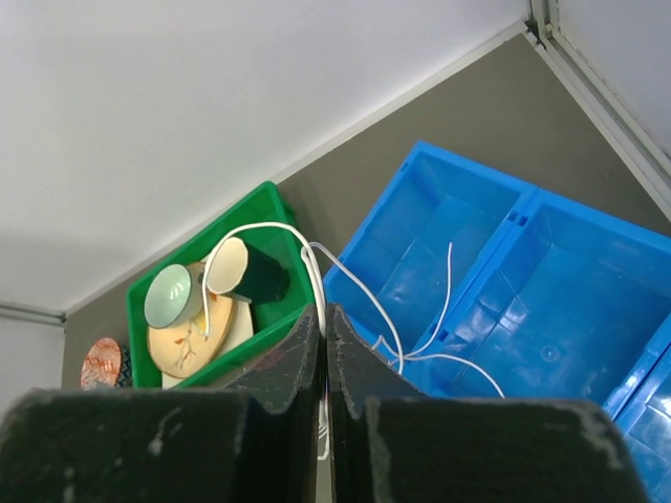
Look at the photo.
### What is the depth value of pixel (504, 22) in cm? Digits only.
60.7

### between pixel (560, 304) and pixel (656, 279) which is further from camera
pixel (560, 304)

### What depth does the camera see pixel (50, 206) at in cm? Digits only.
71.8

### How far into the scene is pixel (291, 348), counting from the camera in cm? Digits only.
9.9

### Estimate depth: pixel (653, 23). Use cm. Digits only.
39.4

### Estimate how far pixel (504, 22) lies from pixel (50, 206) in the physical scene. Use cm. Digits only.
80.7

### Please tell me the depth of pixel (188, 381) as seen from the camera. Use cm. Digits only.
62.1

